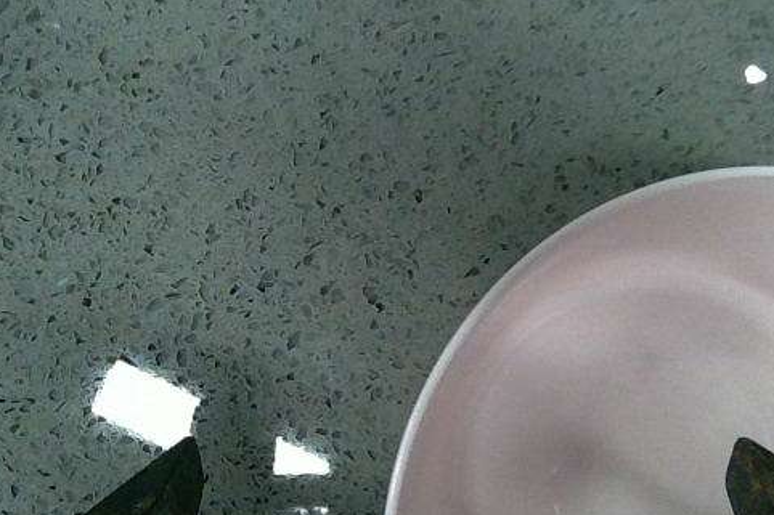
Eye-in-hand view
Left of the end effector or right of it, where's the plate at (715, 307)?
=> Right
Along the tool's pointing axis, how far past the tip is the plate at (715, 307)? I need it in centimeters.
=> ~4.2 cm
